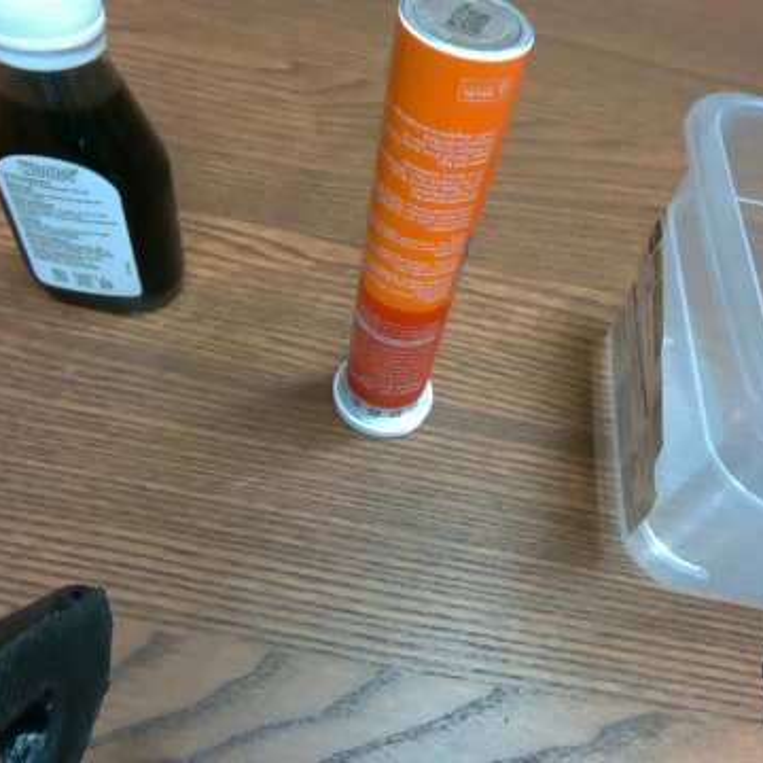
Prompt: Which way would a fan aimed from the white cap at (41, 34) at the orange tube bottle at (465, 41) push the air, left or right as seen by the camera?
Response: Right.

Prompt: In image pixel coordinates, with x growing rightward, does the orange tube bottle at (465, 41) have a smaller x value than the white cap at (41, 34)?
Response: No.

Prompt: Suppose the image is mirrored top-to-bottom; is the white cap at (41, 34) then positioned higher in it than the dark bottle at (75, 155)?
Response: No.

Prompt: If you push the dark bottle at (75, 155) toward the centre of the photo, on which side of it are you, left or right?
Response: Left.

